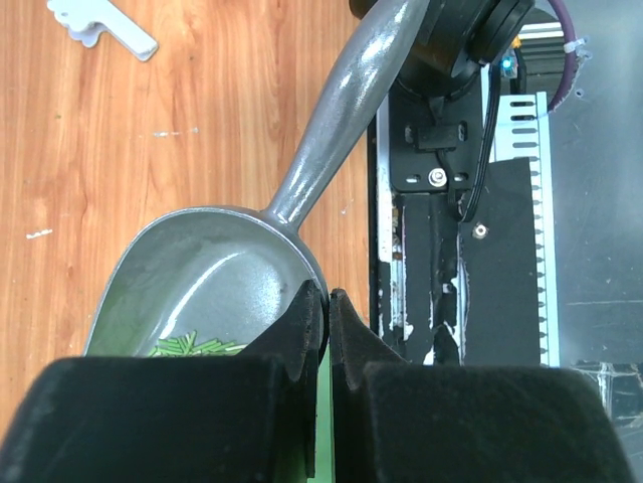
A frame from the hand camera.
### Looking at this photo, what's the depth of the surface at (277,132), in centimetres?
around 32.4 cm

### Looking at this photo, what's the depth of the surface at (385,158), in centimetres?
around 31.1 cm

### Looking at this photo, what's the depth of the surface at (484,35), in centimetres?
around 18.8 cm

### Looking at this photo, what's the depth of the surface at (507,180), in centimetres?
around 29.2 cm

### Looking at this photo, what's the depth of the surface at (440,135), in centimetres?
around 29.2 cm

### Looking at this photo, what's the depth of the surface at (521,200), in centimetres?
around 29.0 cm

